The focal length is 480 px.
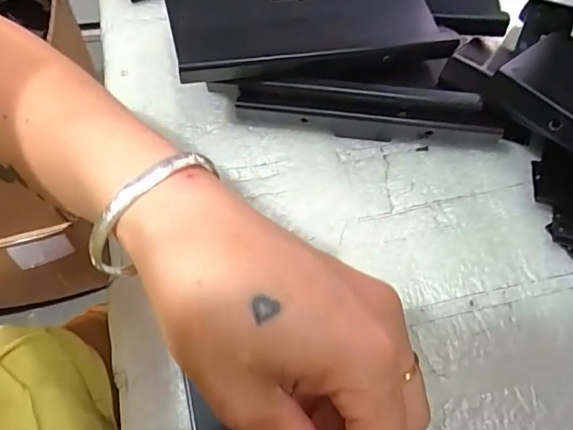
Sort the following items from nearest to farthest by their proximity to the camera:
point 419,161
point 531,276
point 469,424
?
point 469,424, point 531,276, point 419,161

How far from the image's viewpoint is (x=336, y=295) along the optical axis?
0.144 metres

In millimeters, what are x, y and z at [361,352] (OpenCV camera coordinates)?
(22, 40, 139)

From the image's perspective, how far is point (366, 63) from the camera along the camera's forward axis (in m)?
0.287

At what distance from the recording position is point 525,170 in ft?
1.018

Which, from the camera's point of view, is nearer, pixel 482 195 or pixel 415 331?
pixel 415 331

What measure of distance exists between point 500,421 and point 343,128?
7.42 inches

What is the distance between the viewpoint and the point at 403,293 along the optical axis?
269 mm

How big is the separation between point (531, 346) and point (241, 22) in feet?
0.820

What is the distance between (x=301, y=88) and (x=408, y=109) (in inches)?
2.64

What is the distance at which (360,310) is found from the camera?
0.144 m

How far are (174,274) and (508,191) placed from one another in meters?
0.237

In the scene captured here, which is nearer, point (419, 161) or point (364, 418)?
point (364, 418)

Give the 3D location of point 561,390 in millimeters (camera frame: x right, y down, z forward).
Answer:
(142, 91, 246)

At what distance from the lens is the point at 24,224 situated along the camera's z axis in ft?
2.634

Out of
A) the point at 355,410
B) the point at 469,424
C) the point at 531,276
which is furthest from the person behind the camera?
the point at 531,276

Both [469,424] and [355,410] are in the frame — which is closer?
[355,410]

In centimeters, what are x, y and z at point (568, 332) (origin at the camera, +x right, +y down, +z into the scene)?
(15.4, 6.4, 25.9)

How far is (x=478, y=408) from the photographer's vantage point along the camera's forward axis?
0.792 feet

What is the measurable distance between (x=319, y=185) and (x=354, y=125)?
1.77 inches

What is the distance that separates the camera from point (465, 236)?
286mm

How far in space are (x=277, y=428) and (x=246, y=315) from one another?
0.143 feet

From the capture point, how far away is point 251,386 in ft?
0.475
